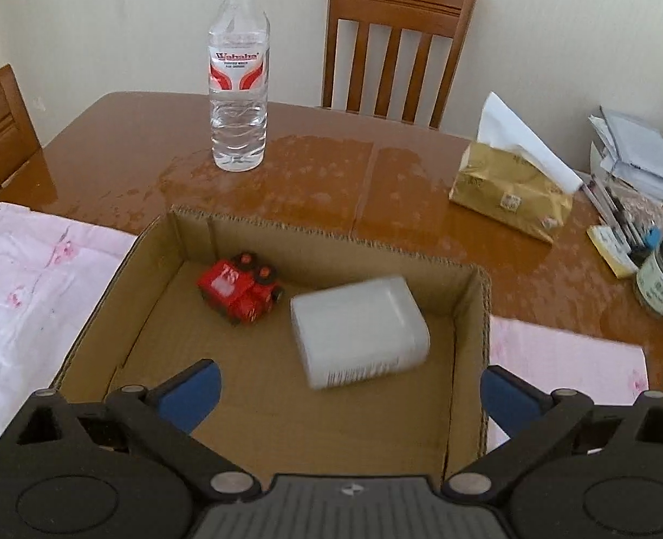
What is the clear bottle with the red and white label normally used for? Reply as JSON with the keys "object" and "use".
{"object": "clear bottle", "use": "holding drinking water"}

Which is farther from the spot the photo was taken from, the surface at (134, 316) or the surface at (580, 150)?
The surface at (580, 150).

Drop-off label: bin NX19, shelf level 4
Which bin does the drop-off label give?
The label gives bin NX19.

Of the two, the surface at (283, 156) and the surface at (182, 227), which one is farther back?
The surface at (283, 156).

The white plastic container located at (359, 331) is less than 50 cm from camera, true?
Yep.

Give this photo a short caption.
Gripper above an open cardboard box

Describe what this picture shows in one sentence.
A gripper is held over an open cardboard box containing a red toy vehicle and a white container, on a brown wooden table with a bottle and a pack of tissues.

Does the red toy truck located at (240, 293) appear closer to the camera than the surface at (226, 433) in this picture?
Nope.

